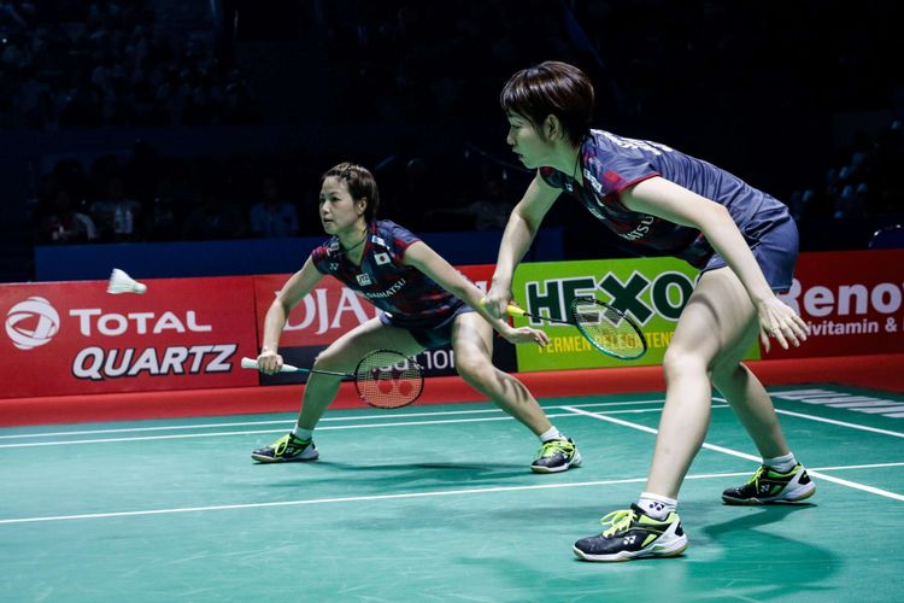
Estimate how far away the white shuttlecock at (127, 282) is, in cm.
601.6
